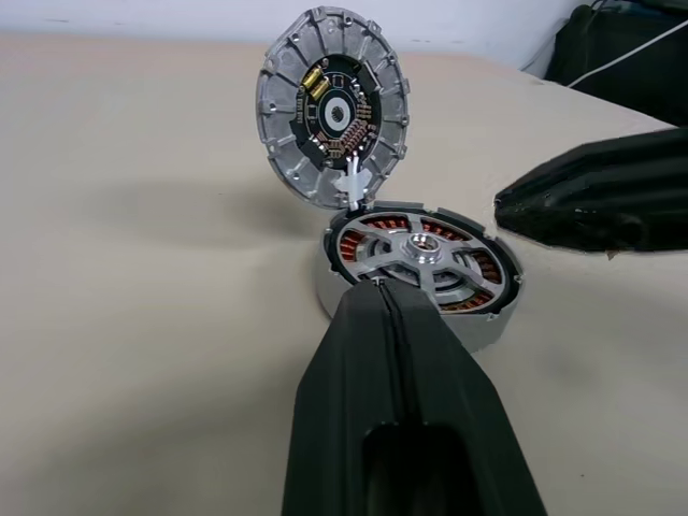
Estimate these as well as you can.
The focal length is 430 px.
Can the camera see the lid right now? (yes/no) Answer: Yes.
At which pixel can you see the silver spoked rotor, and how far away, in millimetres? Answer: [418, 251], 182 millimeters
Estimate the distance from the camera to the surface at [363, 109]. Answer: About 209 millimeters.
